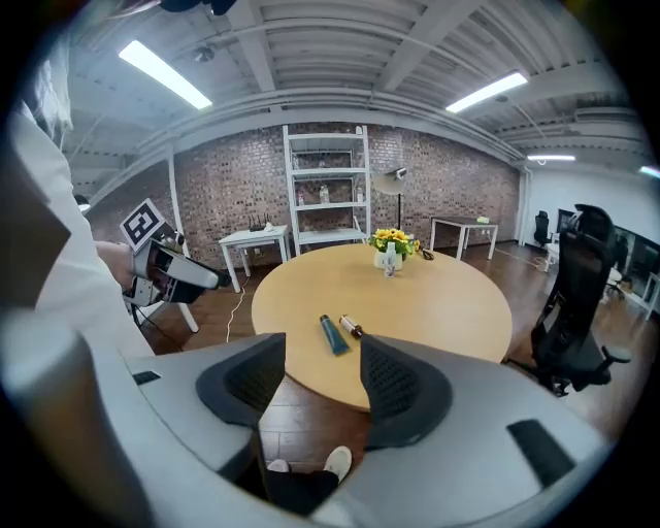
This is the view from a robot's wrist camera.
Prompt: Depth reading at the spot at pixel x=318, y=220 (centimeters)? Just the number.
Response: 254

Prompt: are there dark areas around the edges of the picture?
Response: yes, the corners are blacked out because of the wide fisheye-style view.

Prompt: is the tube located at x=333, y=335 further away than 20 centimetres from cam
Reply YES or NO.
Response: YES

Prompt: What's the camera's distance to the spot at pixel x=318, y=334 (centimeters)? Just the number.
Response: 36

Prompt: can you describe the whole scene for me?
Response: it's an indoor room with a brick wall, white shelves and a wooden table holding yellow flowers and a couple of small items. a gripper's jaws are in the foreground, with a person in white holding another device on the left. there's a black office chair on the right and strip lights on the ceiling.

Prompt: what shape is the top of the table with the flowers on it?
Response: the tabletop is round.

